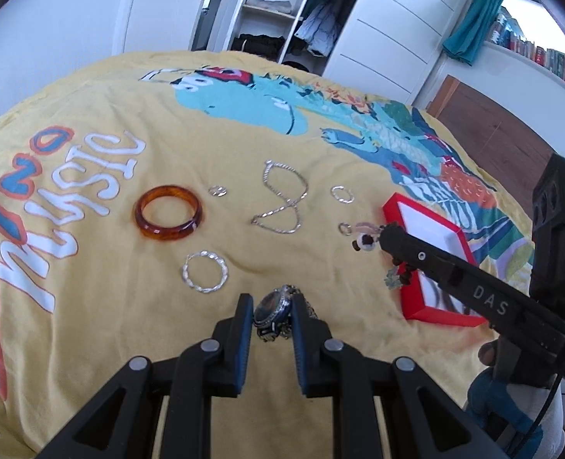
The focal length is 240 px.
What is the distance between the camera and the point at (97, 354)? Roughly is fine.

around 5 in

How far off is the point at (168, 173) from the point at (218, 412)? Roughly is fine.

around 10 in

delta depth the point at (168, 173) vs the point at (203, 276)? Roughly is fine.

around 3 in

